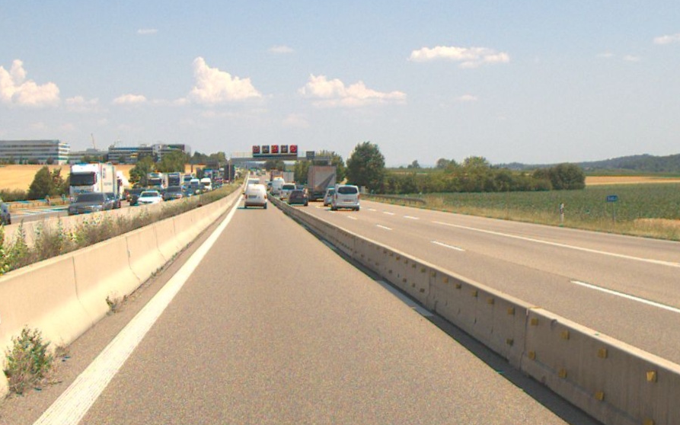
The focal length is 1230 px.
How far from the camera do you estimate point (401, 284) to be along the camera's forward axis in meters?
20.1

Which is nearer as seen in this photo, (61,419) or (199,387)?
(61,419)

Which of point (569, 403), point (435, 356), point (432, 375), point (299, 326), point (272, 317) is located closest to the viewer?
point (569, 403)

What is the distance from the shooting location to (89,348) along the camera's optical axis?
12201mm

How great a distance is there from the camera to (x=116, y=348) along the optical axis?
12203 millimetres

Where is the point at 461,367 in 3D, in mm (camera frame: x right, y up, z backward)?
(1083, -1326, -11161)

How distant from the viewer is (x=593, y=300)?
18.5 metres

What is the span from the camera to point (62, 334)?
12.0 m

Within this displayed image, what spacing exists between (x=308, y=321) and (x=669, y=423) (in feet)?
25.8

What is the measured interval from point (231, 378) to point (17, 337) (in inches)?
70.2

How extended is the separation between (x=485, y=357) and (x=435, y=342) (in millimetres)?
1189

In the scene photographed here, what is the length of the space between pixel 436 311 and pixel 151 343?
16.4ft

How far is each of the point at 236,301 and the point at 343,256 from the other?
12.5 metres

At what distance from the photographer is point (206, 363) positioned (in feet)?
37.2

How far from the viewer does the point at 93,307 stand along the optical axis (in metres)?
14.4

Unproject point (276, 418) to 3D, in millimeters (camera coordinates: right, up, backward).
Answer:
(-436, -1344, -8421)

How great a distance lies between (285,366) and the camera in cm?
1102

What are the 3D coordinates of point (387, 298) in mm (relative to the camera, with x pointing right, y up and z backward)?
(710, -1217, -18425)

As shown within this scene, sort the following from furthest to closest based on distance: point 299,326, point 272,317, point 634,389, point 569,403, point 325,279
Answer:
point 325,279 → point 272,317 → point 299,326 → point 569,403 → point 634,389

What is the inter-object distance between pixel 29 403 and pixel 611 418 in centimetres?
413

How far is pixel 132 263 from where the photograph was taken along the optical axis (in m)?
20.2

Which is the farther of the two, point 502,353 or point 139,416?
point 502,353

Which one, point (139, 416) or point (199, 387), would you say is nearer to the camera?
point (139, 416)
